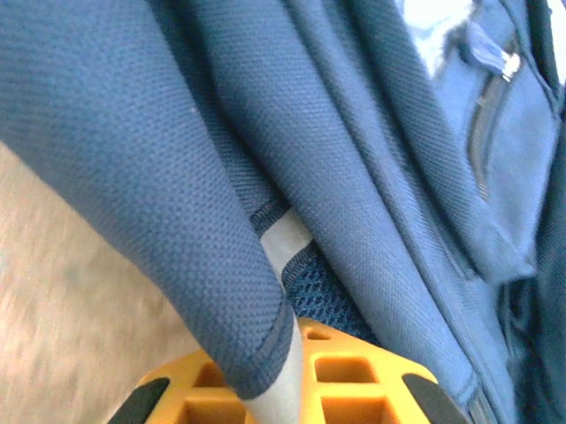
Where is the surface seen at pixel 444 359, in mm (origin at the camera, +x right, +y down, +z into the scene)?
(49, 45, 102)

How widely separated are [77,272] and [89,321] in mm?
12

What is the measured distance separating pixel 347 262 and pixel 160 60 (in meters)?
0.063

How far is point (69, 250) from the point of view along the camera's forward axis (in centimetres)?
8.3

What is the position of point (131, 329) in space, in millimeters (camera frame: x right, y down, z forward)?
(-38, 31, 89)

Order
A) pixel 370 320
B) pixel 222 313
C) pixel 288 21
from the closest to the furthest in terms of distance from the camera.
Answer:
1. pixel 222 313
2. pixel 288 21
3. pixel 370 320

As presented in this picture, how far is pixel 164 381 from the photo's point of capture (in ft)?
0.207

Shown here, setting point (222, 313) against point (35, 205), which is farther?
point (35, 205)

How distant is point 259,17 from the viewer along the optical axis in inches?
2.80

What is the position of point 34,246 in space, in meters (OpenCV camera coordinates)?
(-0.056, 0.009, 0.078)

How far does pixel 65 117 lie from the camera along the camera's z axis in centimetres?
4.5

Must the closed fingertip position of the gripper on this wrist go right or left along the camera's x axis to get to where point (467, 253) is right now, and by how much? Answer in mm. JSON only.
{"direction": "right", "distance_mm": 62}

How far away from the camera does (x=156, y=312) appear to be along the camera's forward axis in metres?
0.093

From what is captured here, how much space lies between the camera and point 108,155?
0.154 feet

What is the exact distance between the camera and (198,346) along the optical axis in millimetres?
99

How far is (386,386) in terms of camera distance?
0.060 m

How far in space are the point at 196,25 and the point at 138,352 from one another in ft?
0.262

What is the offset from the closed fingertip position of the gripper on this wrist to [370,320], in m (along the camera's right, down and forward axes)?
(0.025, -0.003, 0.003)

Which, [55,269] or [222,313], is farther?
[55,269]

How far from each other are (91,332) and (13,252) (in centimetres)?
2.5

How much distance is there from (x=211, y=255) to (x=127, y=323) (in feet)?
0.165

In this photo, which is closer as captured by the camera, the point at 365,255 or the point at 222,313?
the point at 222,313

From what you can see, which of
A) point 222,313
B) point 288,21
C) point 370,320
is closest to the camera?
point 222,313

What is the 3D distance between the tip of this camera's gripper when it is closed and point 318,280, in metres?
0.018

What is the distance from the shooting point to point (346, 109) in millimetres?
85

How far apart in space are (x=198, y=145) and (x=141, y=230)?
0.053 feet
